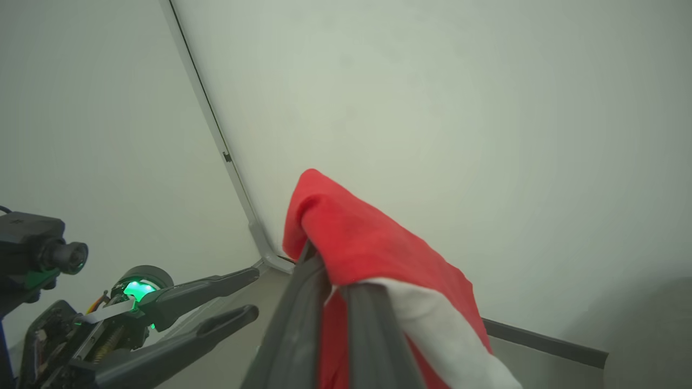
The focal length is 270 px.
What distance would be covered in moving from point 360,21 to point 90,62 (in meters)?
0.605

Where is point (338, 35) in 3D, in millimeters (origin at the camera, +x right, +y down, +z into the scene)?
(-17, -355, 522)

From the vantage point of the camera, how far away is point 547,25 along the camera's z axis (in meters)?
0.336

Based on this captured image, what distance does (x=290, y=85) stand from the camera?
0.669 m

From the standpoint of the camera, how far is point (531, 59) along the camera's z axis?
0.365 meters

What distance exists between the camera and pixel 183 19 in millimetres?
758

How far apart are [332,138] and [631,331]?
72.7 centimetres

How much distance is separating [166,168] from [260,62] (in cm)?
39.8

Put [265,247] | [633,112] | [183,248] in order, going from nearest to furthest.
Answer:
[633,112]
[183,248]
[265,247]

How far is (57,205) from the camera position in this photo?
1.820ft

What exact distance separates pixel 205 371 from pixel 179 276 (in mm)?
295

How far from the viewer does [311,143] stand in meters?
0.739

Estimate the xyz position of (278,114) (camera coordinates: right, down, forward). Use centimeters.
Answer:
(-19.5, -28.7, 75.9)

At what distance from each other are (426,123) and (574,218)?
30.0 centimetres

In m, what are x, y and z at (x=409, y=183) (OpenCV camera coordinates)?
(0.142, -0.070, 0.603)

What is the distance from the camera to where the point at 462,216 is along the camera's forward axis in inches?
22.10

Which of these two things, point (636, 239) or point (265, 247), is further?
point (265, 247)

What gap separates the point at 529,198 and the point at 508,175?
0.054 m

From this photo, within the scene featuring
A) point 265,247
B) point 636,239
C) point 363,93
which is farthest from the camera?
point 265,247

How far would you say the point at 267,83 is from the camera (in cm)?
71.3

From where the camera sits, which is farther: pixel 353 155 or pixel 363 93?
pixel 353 155

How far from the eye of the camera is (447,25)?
406mm
